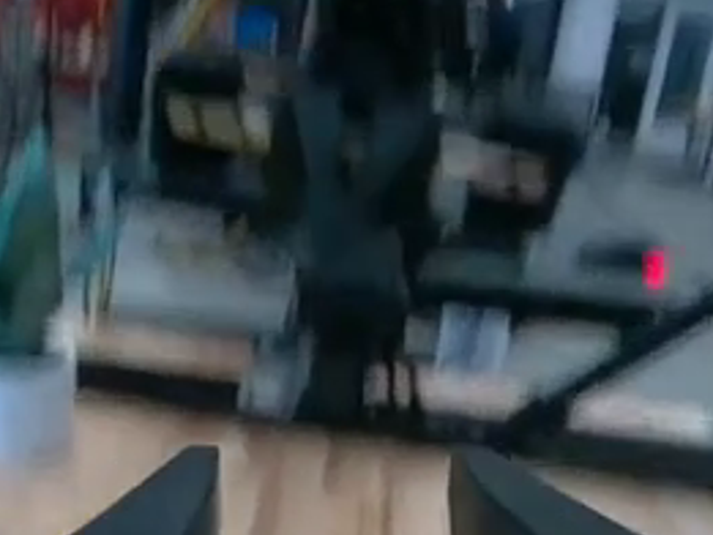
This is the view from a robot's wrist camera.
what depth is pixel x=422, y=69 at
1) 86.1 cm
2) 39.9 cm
2) 39.9 cm
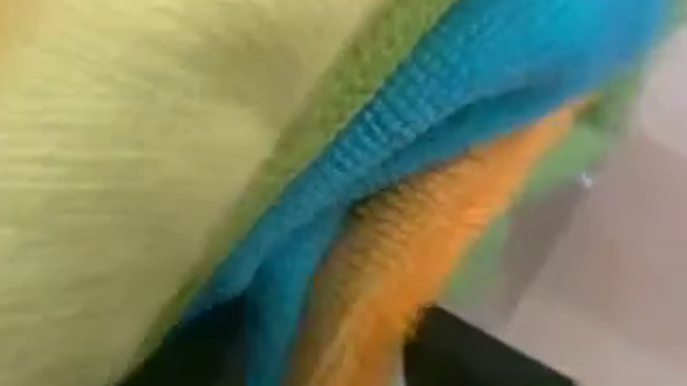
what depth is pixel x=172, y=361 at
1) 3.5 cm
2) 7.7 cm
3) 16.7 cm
2) 7.7 cm
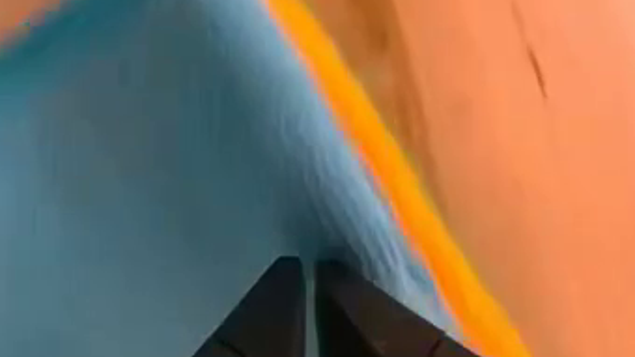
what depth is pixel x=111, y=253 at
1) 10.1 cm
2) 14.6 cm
2) 14.6 cm
